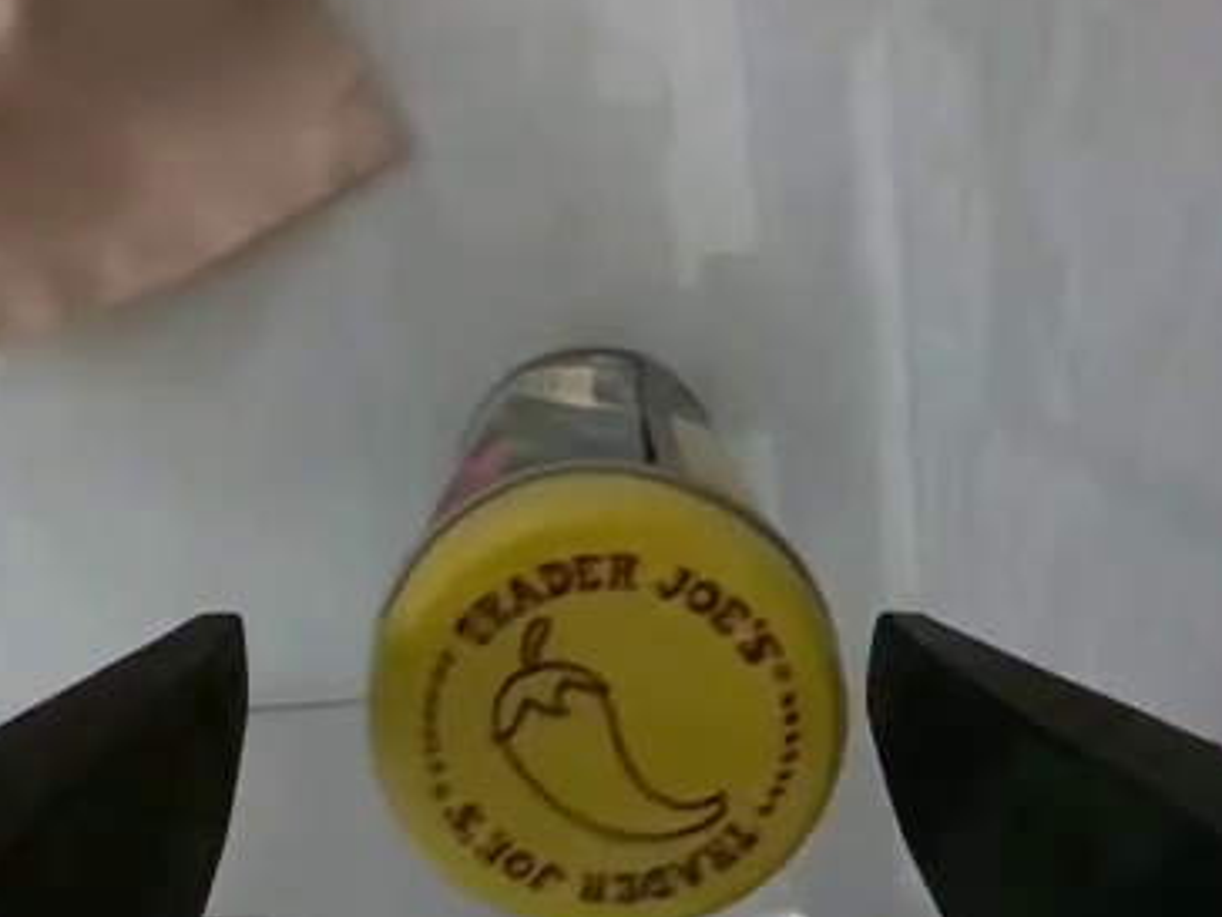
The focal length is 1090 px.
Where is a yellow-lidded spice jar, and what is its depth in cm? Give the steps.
Location: (616, 703)
Endpoints: (383, 787), (782, 538)
Apparent span = √((782 - 383)² + (787 - 538)²) = 470 px
Physical span ≈ 5.0 cm
Depth = focal length · physical span / apparent span = 1090 · 5.0 / 470 = 11.6 cm
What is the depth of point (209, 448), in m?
0.223
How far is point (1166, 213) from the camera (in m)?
0.196
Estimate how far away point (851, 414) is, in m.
0.211
